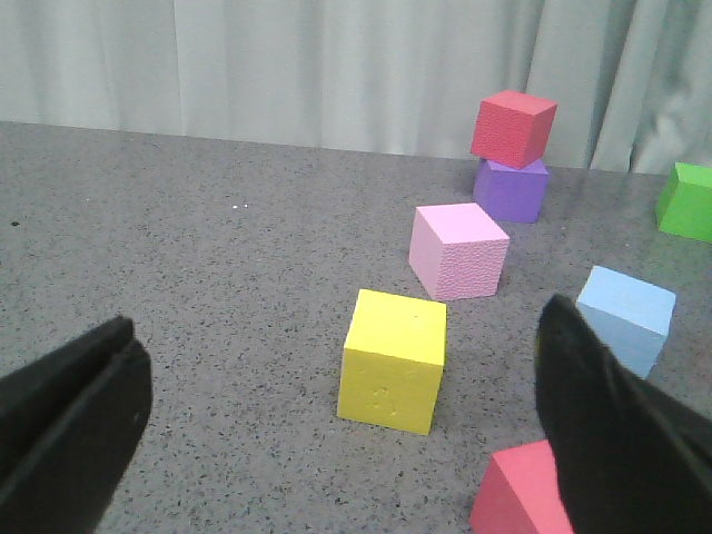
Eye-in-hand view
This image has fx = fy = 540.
**How far is the pink cube at (458, 245) from the yellow cube at (394, 347)?
(a) 70 millimeters
(b) 293 millimeters
(c) 143 millimeters
(d) 598 millimeters**
(c)

**How far should the jaws open to grab the pink cube at (458, 245)?
(a) 32 millimeters
(b) 53 millimeters
(c) 148 millimeters
(d) 89 millimeters**
(d)

**Estimate the yellow cube at (394, 347)'s real width, not how big it looks in the image.
(a) 26 millimeters
(b) 39 millimeters
(c) 58 millimeters**
(c)

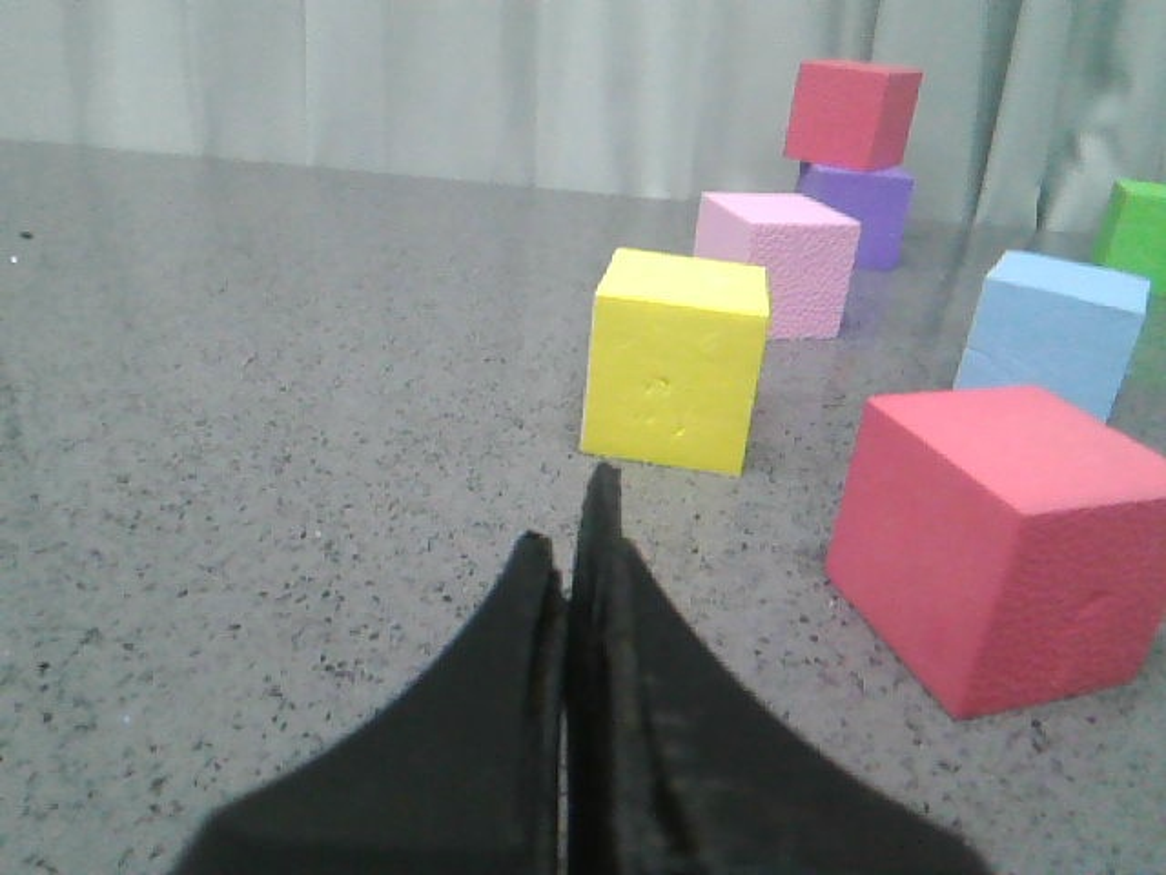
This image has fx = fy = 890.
**How far is the red cube at (851, 110) from the yellow cube at (678, 319)?
(a) 999 millimeters
(b) 577 millimeters
(c) 1730 millimeters
(d) 333 millimeters**
(d)

**How far should the jaws open to grab the red cube at (851, 110)?
(a) 78 millimeters
(b) 51 millimeters
(c) 183 millimeters
(d) 120 millimeters**
(a)

